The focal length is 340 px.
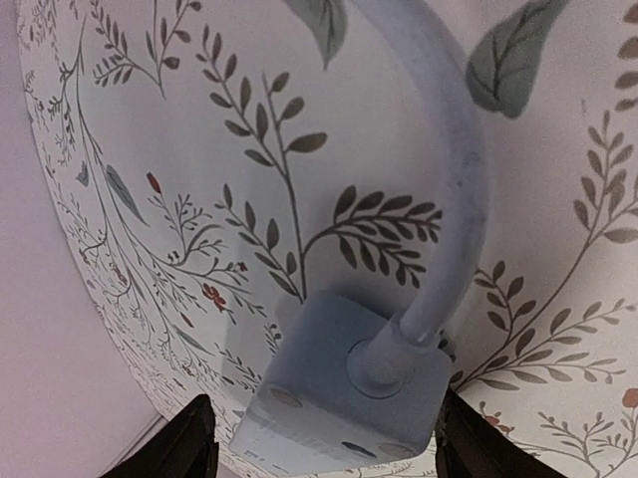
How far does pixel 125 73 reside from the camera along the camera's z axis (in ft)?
0.29

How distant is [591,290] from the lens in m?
0.05

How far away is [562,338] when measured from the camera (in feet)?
0.20

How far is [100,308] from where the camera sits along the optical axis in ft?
1.02

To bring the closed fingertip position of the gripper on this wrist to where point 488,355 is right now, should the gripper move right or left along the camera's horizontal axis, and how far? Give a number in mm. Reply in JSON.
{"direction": "right", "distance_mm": 41}

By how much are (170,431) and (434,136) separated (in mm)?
88

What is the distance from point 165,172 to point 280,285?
0.173 feet

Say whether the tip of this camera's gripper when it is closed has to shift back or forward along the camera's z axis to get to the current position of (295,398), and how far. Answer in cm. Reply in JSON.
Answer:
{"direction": "back", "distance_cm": 2.6}

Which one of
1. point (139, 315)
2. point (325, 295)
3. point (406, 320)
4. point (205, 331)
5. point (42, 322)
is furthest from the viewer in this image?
point (42, 322)

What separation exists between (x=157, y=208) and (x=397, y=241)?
0.09 meters

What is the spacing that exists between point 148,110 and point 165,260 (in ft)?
0.23

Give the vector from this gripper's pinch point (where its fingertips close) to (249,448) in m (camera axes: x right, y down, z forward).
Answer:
(-0.036, 0.053, 0.051)

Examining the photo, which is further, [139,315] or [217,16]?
[139,315]

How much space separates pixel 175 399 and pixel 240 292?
13.29 inches

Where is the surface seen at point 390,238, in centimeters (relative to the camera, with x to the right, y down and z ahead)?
(1.5, 0.0, 7.2)

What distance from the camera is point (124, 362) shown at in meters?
0.44

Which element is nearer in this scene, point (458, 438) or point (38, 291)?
point (458, 438)

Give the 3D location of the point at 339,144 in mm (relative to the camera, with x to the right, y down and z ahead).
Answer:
(4, -18, 66)

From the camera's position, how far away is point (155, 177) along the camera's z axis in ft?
0.35

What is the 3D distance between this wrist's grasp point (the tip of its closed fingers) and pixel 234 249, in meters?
0.06

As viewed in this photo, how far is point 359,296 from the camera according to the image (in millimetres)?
87

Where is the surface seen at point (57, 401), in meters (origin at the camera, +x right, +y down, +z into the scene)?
(-0.348, 0.218, 0.319)

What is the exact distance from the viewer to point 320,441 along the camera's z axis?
84 millimetres

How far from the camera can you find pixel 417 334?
5.8 centimetres

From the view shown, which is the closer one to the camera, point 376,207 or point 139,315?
point 376,207

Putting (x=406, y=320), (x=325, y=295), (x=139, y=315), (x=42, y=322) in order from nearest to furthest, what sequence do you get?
1. (x=406, y=320)
2. (x=325, y=295)
3. (x=139, y=315)
4. (x=42, y=322)

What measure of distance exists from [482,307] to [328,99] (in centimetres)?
5.5
